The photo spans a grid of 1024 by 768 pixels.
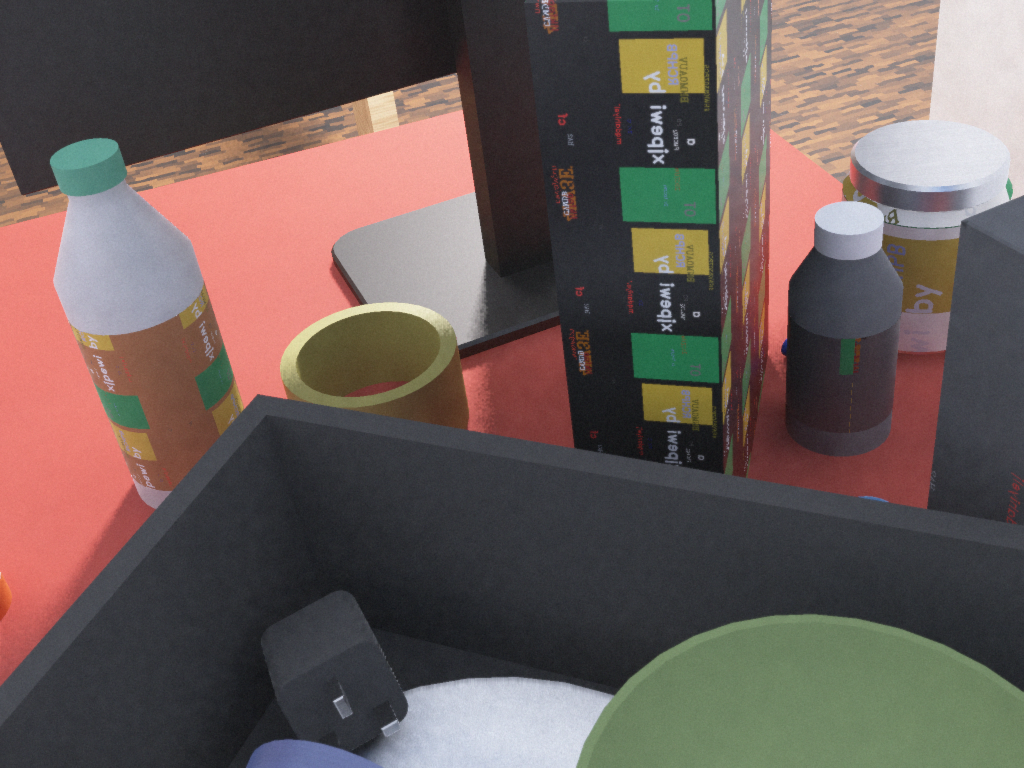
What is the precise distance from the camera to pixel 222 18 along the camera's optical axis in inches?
24.57

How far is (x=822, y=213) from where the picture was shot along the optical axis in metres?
0.551

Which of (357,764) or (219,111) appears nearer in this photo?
(357,764)

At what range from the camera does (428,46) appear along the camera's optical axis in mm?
677

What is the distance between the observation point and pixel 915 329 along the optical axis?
63.7 cm

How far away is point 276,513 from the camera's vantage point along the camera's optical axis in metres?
0.494

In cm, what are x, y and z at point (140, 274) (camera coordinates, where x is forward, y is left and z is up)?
(54.5, 16.7, 4.9)

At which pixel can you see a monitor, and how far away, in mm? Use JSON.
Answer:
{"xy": [290, 71], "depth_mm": 653}

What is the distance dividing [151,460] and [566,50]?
12.66 inches

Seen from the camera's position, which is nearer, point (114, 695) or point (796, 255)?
point (114, 695)

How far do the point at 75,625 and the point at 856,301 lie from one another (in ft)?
1.154

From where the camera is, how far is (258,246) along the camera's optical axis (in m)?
0.835

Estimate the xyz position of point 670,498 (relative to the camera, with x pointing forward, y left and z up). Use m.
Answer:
(0.420, -0.055, -0.040)

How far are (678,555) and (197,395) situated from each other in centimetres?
26.6

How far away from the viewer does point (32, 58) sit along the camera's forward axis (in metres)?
0.597

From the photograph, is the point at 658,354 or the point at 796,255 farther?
the point at 796,255

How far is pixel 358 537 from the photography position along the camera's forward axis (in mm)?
502

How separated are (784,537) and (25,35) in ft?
1.427
